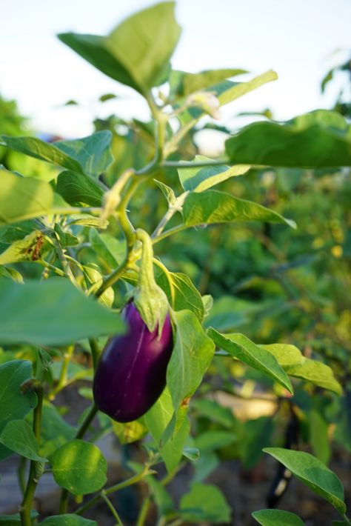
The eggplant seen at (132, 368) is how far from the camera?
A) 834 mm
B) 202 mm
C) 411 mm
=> A
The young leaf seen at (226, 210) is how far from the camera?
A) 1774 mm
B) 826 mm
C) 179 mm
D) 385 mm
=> B
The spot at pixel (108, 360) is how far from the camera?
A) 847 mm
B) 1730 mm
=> A
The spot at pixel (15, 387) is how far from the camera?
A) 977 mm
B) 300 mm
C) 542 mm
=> A
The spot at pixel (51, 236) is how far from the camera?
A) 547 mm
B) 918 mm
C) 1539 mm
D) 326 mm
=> B
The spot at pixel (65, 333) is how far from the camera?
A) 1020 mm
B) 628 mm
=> B
